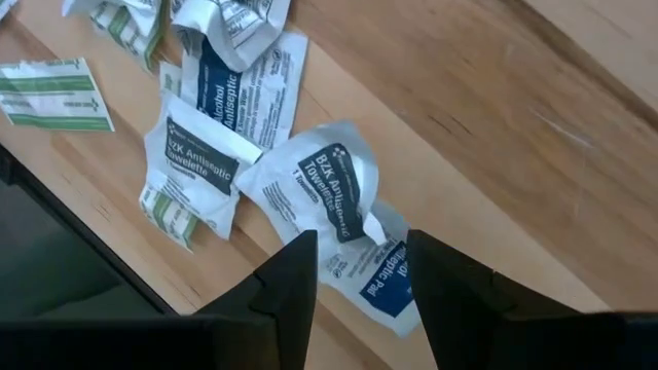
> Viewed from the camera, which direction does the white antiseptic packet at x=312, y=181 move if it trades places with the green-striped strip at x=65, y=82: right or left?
left
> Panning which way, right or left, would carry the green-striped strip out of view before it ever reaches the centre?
right
